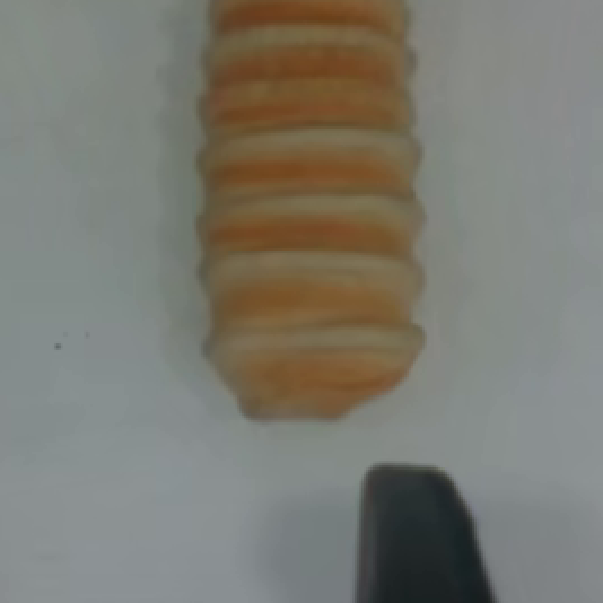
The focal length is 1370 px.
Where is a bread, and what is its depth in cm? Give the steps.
Location: (308, 159)
Endpoints: (203, 171), (417, 167)
Apparent size = sqrt((417 - 203)**2 + (171 - 167)**2) = 214 px
Physical size ~ 6.0 cm
Distance from the camera = focal length * physical size / apparent size = 1370 * 6.0 / 214 = 38.4 cm
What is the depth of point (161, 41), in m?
0.430
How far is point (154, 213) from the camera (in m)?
0.416
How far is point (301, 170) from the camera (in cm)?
37.6
